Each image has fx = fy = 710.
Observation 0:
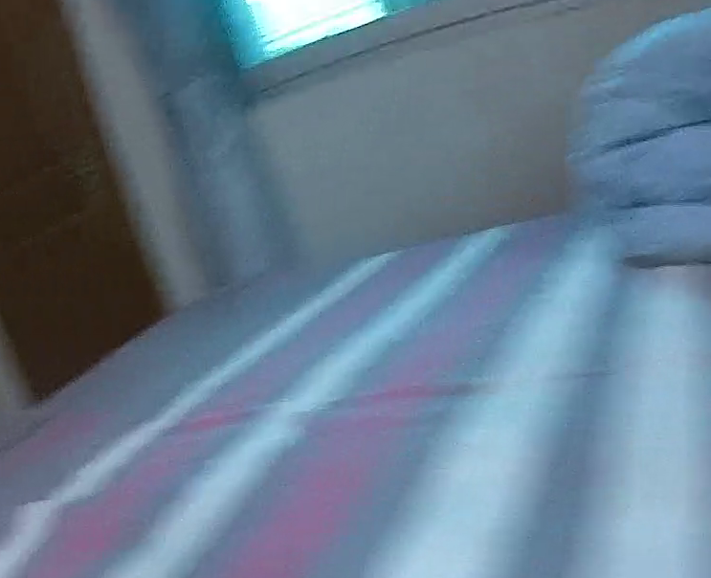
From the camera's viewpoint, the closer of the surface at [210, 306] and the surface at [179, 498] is the surface at [179, 498].
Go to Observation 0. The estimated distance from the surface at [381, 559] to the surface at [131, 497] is 21.8 centimetres.
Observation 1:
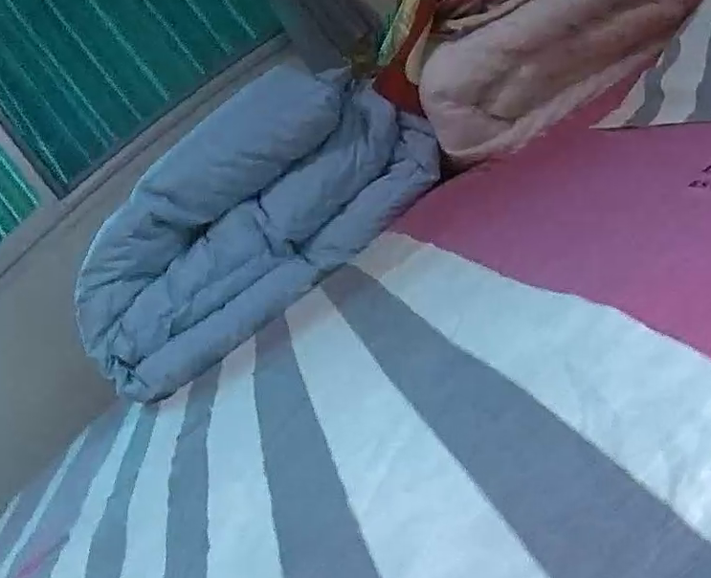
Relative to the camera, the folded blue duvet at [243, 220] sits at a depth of 95.0 centimetres.
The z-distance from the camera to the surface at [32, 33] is 172.6 centimetres.
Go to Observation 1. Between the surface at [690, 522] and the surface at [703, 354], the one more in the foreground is the surface at [690, 522].
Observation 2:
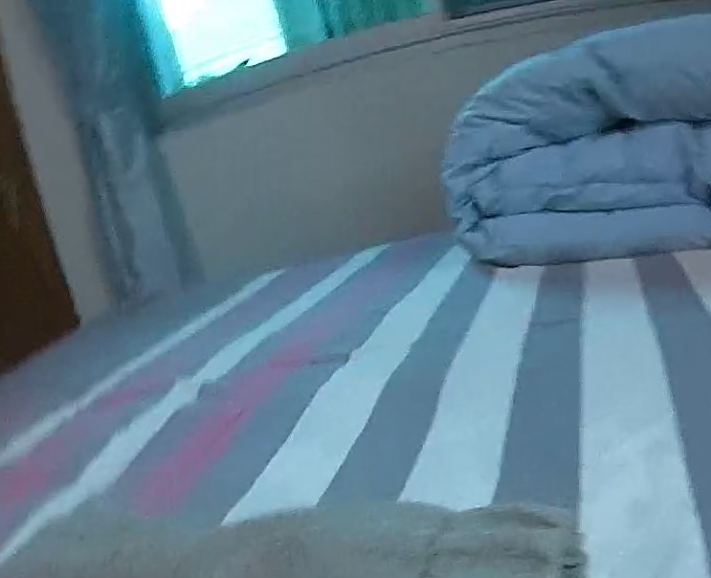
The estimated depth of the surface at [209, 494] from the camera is 45.3 centimetres.
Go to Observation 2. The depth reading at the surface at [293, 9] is 178.7 centimetres.
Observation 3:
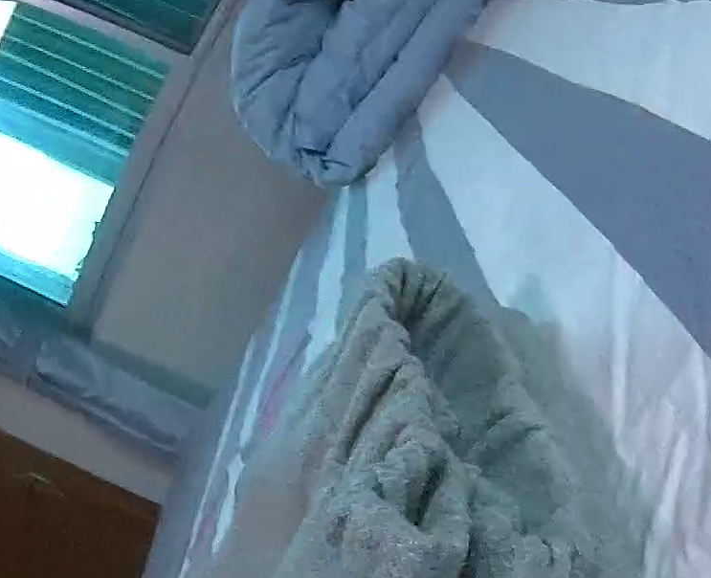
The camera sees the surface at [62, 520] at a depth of 203.3 centimetres.
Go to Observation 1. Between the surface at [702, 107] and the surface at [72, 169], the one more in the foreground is the surface at [702, 107].
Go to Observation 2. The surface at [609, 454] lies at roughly 36.2 centimetres from the camera.
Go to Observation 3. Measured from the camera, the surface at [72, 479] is 198.7 centimetres away.
